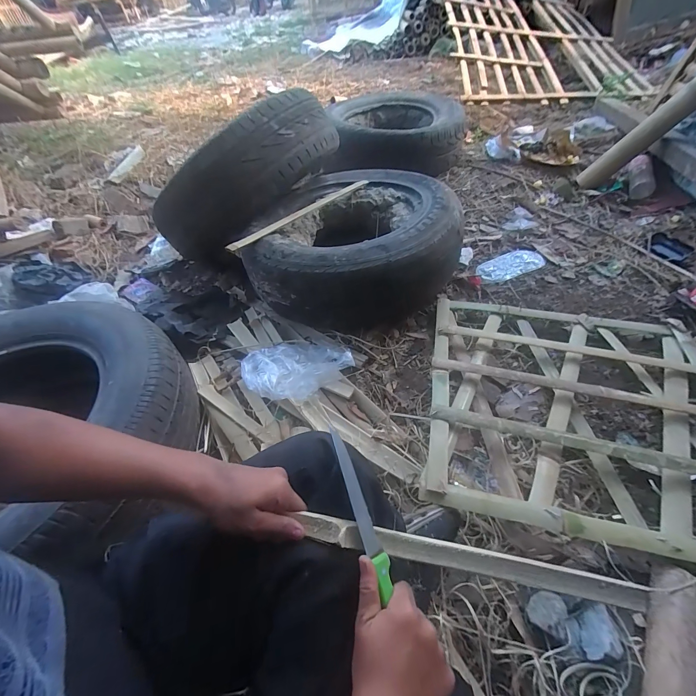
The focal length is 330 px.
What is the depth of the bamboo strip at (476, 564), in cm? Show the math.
Edge pixels: (298, 520), (649, 598)
Real size ≈ 36.9 cm
Size in the image = sqrt((649 - 298)^2 + (598 - 520)^2) = 360 px
Depth = focal length * real size / size in the image = 330 * 36.9 / 360 = 33.8 cm
